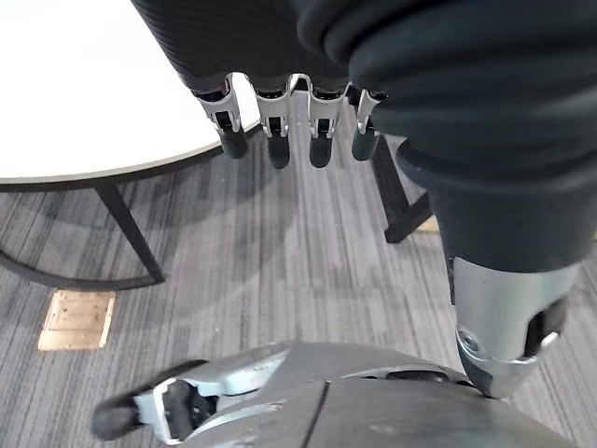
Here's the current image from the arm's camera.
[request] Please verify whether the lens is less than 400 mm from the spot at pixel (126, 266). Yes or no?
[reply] no
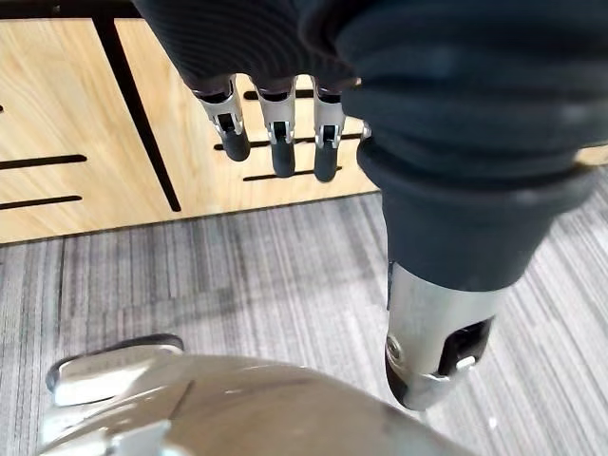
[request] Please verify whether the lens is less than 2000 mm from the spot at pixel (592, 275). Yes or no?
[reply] yes
